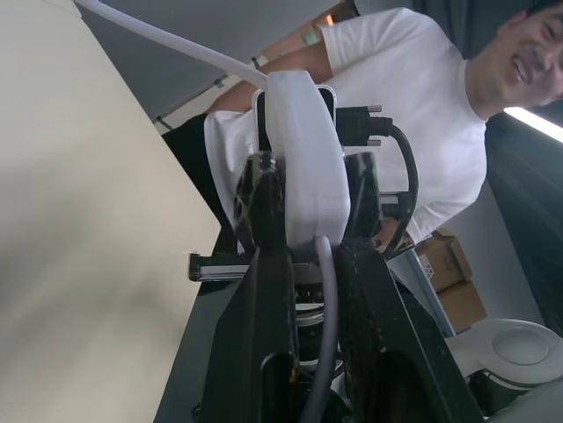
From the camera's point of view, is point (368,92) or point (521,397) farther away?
point (368,92)

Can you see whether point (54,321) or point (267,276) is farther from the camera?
point (54,321)

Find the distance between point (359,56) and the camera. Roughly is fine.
76 centimetres

